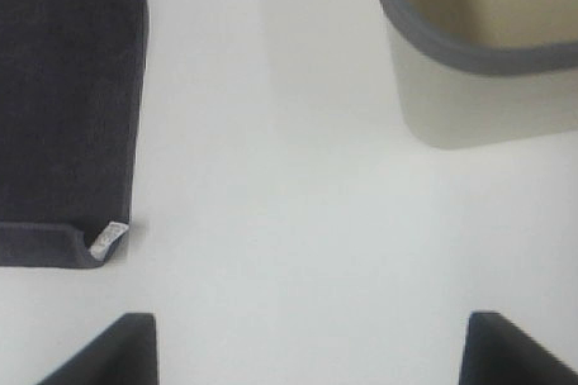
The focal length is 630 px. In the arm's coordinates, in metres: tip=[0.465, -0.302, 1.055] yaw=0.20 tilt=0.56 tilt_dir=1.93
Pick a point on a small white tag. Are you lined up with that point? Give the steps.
Small white tag: at (109, 237)
Spot straight below the gripper: (341, 326)
Error right in the picture ≈ -0.159 m
Error up in the picture ≈ 0.059 m
Picture right, in the arm's axes = (cos(yaw), sin(yaw)) = (cos(0.20), sin(0.20)) = (0.980, 0.199)
Picture up, in the arm's axes = (-sin(yaw), cos(yaw)) = (-0.199, 0.980)
Move = error right × picture right + error up × picture up = -0.159 × (0.980, 0.199) + 0.059 × (-0.199, 0.980) = (-0.168, 0.026) m
Target = tip + move = (0.465, -0.302) + (-0.168, 0.026) = (0.297, -0.276) m
Distance to move = √((-0.168)² + 0.026²) = 0.170 m
Lined up (within 0.02 m)? 0.170 ≥ 0.02, so no
